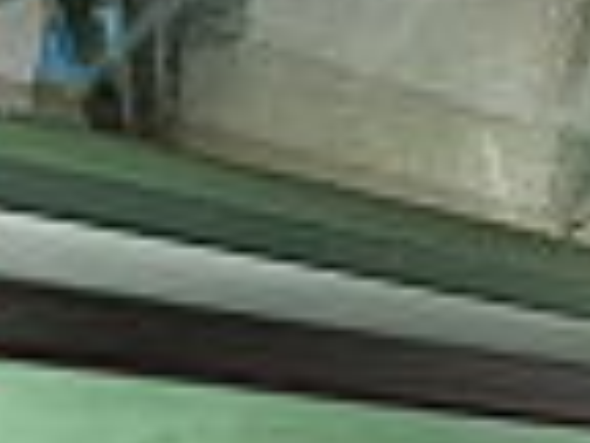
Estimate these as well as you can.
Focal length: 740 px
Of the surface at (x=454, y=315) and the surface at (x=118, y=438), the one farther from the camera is the surface at (x=454, y=315).
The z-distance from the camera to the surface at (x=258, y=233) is 139mm.
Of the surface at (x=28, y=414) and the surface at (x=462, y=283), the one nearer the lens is the surface at (x=28, y=414).
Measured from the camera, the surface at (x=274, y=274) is 140mm away.
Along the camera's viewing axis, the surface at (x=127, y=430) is 114mm out.
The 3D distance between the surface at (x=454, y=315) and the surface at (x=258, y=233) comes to 44mm.
